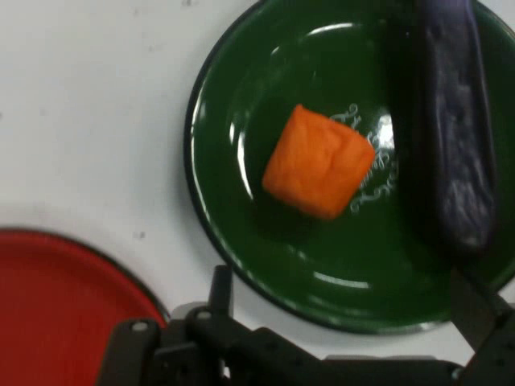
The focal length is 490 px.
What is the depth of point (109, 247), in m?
0.32
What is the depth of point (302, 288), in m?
0.30
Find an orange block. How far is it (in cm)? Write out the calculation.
Position in the image: (320, 161)
Edge pixels: (298, 207), (340, 123)
Size in pixels = √((340 - 298)² + (207 - 123)²) = 94 px
True size ≈ 5.2 cm
Depth = focal length × true size / size in pixels = 490 × 5.2 / 94 = 27.1 cm
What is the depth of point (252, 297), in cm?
31.0
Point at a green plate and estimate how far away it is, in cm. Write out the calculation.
Position in the image: (358, 273)
Edge pixels: (190, 186), (409, 155)
Size in pixels = √((409 - 190)² + (186 - 155)²) = 221 px
True size ≈ 14.3 cm
Depth = focal length × true size / size in pixels = 490 × 14.3 / 221 = 31.7 cm
